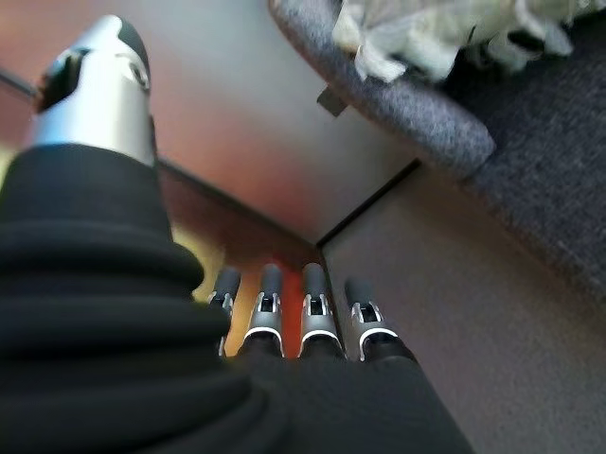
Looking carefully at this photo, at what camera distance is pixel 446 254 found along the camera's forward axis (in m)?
0.805

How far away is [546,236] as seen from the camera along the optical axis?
302 millimetres

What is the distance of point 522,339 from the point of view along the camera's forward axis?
58.9 cm

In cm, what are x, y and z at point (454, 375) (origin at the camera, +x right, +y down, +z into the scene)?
(41.8, 34.3, 66.7)

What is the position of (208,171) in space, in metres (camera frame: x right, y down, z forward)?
(-0.250, -0.214, 1.018)

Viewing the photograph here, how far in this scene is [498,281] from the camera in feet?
2.200

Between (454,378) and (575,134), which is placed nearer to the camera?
(575,134)

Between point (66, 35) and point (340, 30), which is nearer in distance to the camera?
point (340, 30)

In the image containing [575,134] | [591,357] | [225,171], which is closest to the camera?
[575,134]

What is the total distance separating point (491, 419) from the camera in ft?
1.882

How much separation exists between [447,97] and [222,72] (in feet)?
2.053

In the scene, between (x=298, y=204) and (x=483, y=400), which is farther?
(x=298, y=204)

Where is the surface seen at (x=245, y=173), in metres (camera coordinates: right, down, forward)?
(-0.119, -0.211, 1.034)

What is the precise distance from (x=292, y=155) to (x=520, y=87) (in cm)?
67.9

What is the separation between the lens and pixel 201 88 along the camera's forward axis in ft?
2.721

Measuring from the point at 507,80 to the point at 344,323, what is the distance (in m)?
0.820

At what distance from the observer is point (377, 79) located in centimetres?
37.2

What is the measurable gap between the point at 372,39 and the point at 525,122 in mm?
226

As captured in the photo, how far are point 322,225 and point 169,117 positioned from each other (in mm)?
711

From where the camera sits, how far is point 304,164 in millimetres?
1020

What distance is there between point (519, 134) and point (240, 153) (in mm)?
774

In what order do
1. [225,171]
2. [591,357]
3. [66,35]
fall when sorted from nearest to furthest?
[591,357] < [66,35] < [225,171]

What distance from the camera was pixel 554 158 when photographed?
1.044 feet
